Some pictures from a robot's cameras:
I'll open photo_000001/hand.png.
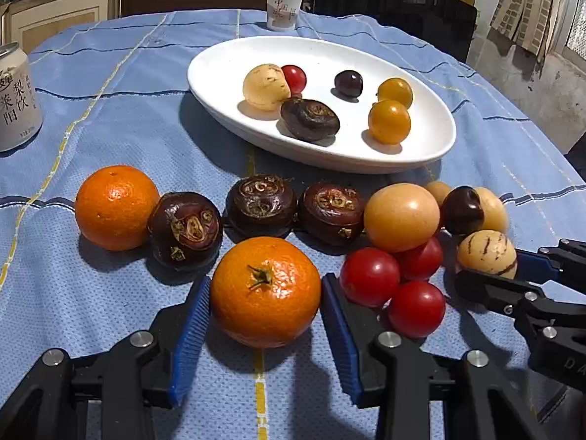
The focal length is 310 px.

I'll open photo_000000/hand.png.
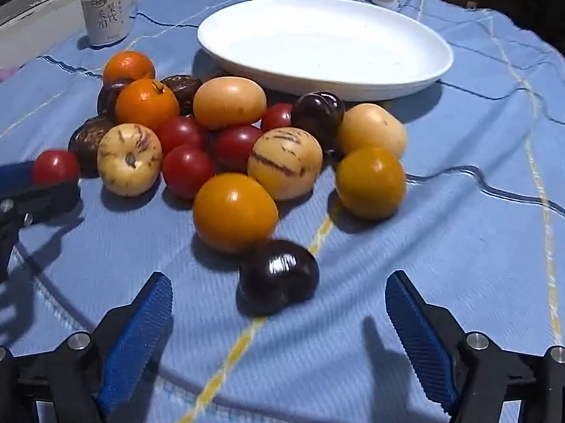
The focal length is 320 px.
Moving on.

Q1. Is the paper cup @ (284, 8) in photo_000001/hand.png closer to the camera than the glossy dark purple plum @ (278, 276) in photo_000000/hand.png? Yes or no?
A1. no

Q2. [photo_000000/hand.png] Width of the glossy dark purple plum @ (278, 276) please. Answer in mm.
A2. about 35 mm

